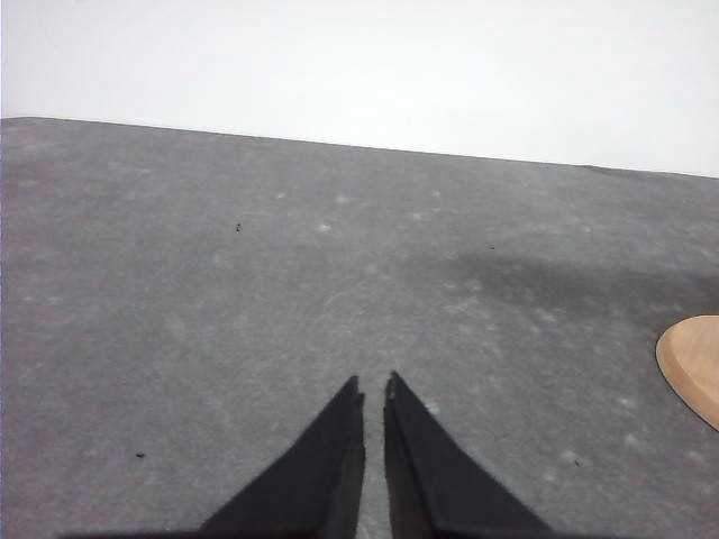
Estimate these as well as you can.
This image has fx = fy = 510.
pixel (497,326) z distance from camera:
38cm
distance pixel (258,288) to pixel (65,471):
18cm
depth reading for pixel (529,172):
71cm
